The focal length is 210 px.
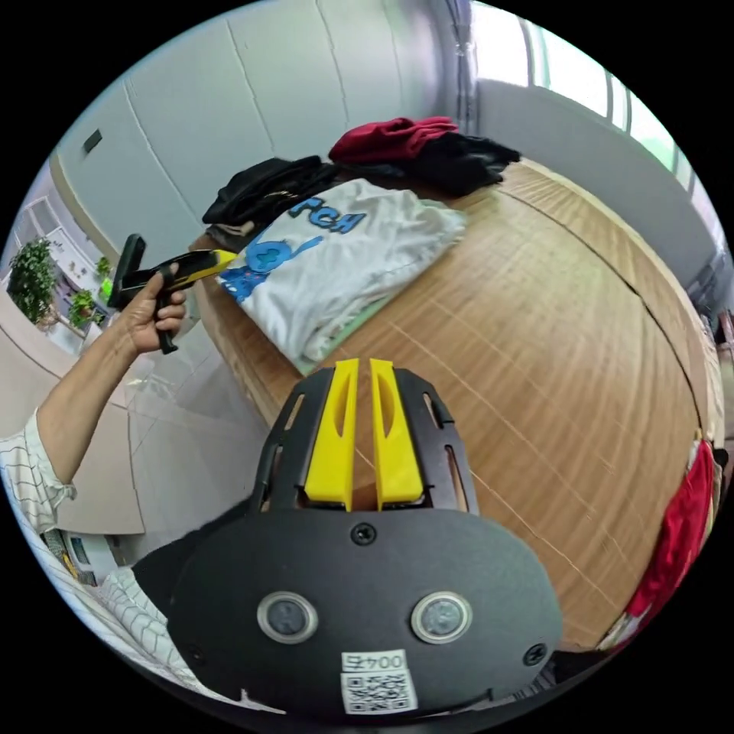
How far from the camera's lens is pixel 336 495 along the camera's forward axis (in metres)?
0.060

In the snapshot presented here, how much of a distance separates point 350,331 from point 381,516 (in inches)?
8.19

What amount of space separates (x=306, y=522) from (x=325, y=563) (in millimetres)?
12

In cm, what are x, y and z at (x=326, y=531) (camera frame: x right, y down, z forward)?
(-1.0, 4.0, 4.5)

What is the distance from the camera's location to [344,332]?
23.7cm

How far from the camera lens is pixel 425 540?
4.2 cm

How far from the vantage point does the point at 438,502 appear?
57mm

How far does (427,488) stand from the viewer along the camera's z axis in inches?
2.41

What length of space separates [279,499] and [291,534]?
0.016 meters

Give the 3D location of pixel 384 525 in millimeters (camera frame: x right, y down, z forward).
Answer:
(5, 39, 46)

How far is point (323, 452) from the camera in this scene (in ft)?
0.237

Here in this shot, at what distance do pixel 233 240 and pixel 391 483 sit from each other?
564mm

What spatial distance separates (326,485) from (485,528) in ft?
0.161

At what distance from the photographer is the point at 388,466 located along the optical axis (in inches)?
2.67

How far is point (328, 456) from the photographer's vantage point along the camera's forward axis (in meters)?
0.071

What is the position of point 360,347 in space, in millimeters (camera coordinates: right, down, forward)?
(-5, -28, 232)

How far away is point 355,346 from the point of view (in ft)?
0.765
